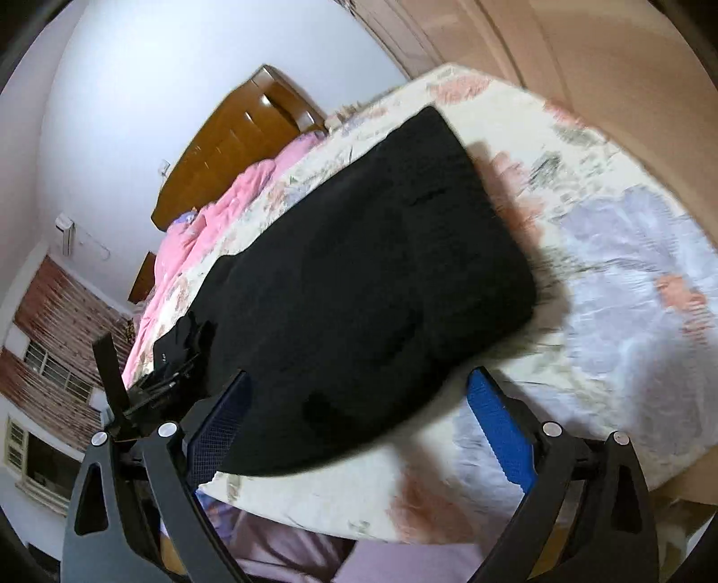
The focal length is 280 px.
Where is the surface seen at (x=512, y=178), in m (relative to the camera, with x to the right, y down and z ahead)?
(0.097, -0.076, 0.145)

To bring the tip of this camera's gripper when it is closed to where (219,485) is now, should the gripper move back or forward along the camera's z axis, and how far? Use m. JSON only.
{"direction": "forward", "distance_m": 0.054}

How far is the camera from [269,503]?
0.477 ft

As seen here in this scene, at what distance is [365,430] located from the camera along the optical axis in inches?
4.89

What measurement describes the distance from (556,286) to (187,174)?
7.754 ft

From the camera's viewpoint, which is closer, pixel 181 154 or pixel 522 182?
pixel 522 182

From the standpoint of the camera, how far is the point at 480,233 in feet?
0.321

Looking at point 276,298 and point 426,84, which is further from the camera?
point 426,84

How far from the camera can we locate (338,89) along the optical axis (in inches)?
55.18

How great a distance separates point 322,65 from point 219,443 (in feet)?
6.305

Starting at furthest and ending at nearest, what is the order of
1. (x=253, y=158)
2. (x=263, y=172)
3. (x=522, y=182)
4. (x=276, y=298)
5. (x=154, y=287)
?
(x=154, y=287)
(x=253, y=158)
(x=263, y=172)
(x=276, y=298)
(x=522, y=182)

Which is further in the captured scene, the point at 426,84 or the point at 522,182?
the point at 426,84

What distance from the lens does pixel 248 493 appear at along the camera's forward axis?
16.0 centimetres

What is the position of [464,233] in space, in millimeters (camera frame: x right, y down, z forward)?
(41, -25, 103)

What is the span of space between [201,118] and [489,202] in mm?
2209

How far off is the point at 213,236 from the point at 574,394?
1.349 meters

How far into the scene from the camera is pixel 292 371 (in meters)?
0.163

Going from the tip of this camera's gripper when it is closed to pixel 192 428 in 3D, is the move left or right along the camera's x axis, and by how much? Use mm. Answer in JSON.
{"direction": "left", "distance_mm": 53}

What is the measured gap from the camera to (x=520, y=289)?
0.283 ft

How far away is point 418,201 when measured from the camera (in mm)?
125

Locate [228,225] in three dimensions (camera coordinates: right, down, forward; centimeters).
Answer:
(-61.6, -33.2, 114.4)

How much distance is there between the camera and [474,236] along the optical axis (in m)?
0.100

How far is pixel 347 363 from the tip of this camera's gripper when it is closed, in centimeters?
1.1

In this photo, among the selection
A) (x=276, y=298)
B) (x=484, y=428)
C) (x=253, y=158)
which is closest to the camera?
(x=484, y=428)

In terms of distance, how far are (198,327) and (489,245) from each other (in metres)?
0.348

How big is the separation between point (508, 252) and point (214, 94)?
2.138 meters

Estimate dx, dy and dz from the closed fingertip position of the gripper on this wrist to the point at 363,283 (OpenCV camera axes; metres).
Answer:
(0.000, -0.044, 0.022)
